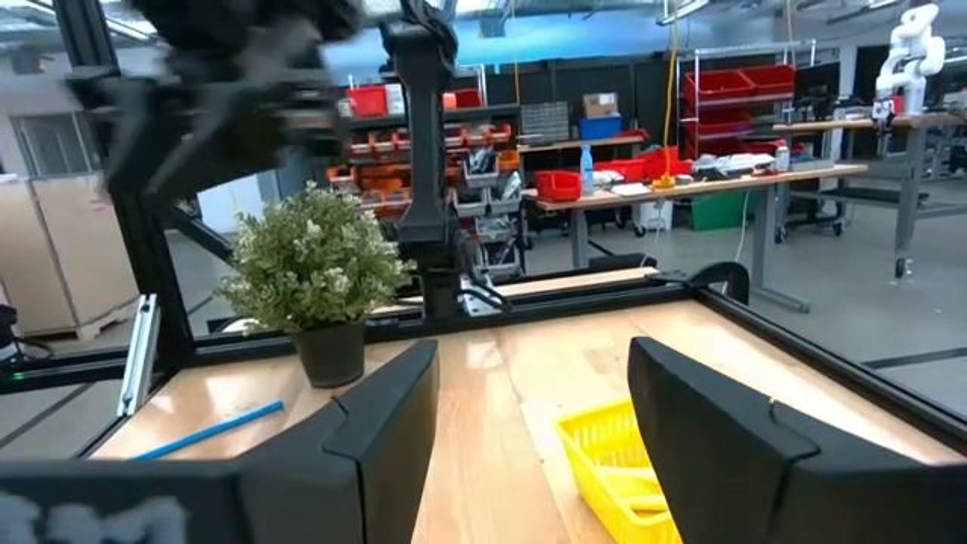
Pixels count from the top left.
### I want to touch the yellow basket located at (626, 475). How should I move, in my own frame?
8.8 cm to the right, 19.8 cm down, 17.5 cm forward

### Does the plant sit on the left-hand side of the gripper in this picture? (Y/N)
Y

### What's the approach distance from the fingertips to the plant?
36.5 cm

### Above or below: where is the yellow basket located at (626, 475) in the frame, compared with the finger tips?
below

